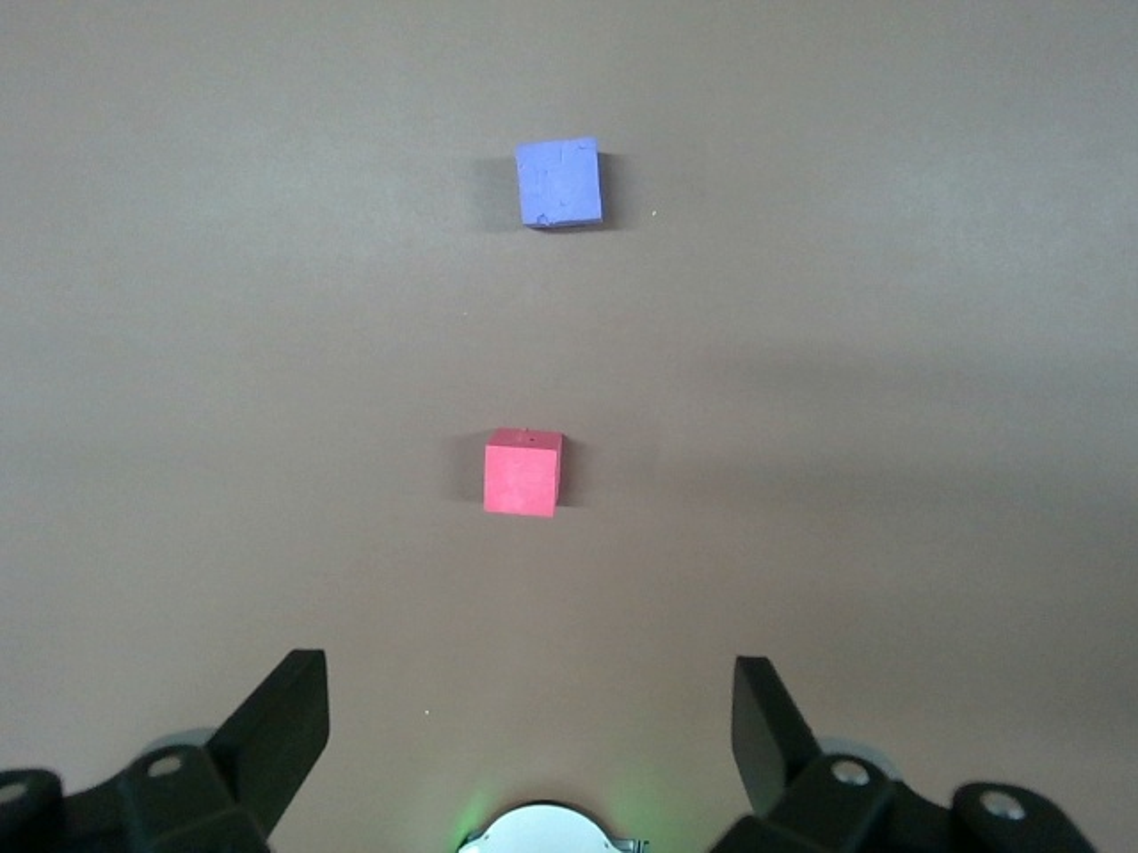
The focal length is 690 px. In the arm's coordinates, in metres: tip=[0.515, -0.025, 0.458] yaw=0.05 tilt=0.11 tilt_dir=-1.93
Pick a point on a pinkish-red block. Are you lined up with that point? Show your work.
Pinkish-red block: pixel (523, 457)
Going straight down, the gripper lands at: (586, 403)
Offset right in the image ≈ -0.051 m
Offset up in the image ≈ -0.037 m
Image right, in the arm's axes = (cos(yaw), sin(yaw)) = (cos(0.05), sin(0.05)) = (0.999, 0.050)
Image up, in the arm's axes = (-sin(yaw), cos(yaw)) = (-0.050, 0.999)
Move = offset right × image right + offset up × image up = -0.051 × (0.999, 0.050) + (-0.037) × (-0.050, 0.999) = (-0.049, -0.040) m
Goal = tip + move = (0.515, -0.025) + (-0.049, -0.040) = (0.466, -0.065) m
Distance to move = √((-0.049)² + (-0.040)²) = 0.063 m
Lined up (within 0.02 m)? 0.063 ≥ 0.02, so no
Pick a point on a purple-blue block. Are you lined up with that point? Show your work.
Purple-blue block: pixel (559, 169)
Going straight down, the gripper lands at: (586, 403)
Offset right in the image ≈ -0.015 m
Offset up in the image ≈ 0.189 m
Image right, in the arm's axes = (cos(yaw), sin(yaw)) = (cos(0.05), sin(0.05)) = (0.999, 0.050)
Image up, in the arm's axes = (-sin(yaw), cos(yaw)) = (-0.050, 0.999)
Move = offset right × image right + offset up × image up = -0.015 × (0.999, 0.050) + 0.189 × (-0.050, 0.999) = (-0.024, 0.188) m
Goal = tip + move = (0.515, -0.025) + (-0.024, 0.188) = (0.491, 0.163) m
Distance to move = √((-0.024)² + 0.188²) = 0.190 m
Lined up (within 0.02 m)? 0.190 ≥ 0.02, so no
